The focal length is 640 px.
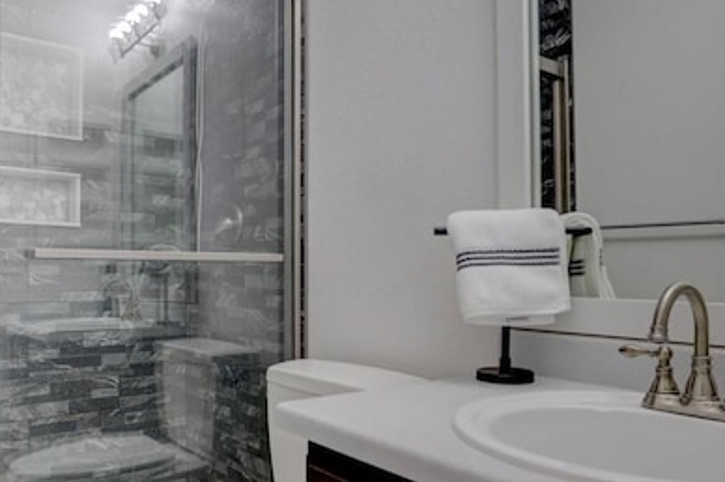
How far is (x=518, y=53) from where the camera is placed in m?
1.36

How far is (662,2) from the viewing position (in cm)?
119

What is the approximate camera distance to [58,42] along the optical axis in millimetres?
1573

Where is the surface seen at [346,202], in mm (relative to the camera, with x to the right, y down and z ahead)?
(-48, -106, 1805)

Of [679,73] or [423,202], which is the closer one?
[679,73]

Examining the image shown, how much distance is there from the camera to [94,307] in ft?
5.27

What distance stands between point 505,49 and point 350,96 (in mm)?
542

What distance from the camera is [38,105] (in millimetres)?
1533

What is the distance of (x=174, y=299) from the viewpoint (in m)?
1.76

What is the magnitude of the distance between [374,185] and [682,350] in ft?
2.83

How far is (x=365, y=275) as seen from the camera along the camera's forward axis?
1.73 metres

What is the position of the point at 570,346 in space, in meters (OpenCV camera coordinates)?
(0.39, 0.20, 1.24)

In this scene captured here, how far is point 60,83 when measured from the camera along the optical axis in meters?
1.56

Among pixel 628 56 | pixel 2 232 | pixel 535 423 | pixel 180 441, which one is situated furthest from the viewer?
pixel 180 441

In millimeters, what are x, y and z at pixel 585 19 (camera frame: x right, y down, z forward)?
(430, -428, 1294)

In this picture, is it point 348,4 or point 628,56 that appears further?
point 348,4

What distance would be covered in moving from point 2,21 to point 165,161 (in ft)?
1.66

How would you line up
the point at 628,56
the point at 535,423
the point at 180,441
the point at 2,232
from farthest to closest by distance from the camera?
the point at 180,441, the point at 2,232, the point at 628,56, the point at 535,423

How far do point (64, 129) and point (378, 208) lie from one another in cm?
82

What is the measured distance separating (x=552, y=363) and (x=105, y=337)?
111 cm

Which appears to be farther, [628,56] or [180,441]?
[180,441]

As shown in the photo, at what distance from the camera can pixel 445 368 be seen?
149 cm

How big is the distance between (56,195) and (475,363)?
1078 mm
